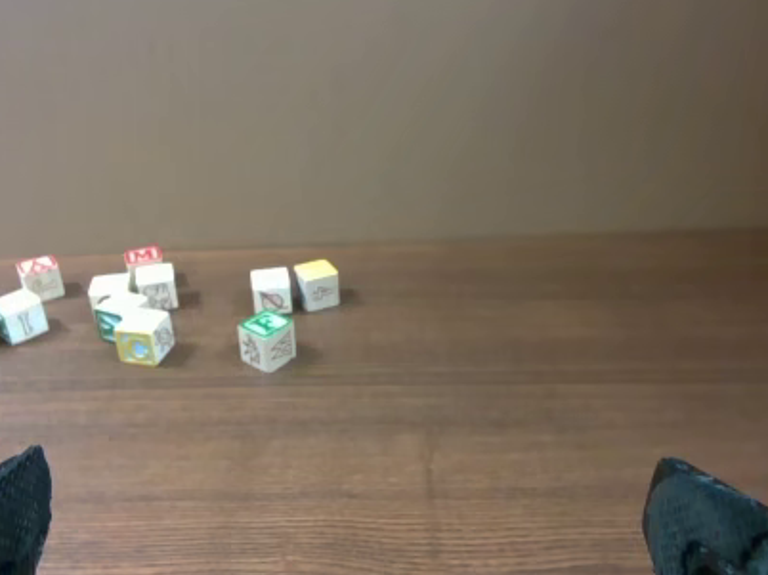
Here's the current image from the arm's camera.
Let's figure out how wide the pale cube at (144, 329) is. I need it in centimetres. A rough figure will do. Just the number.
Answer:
4
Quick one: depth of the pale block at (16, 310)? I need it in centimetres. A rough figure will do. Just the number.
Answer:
48
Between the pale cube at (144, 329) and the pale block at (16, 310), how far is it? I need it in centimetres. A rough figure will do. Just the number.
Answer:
12
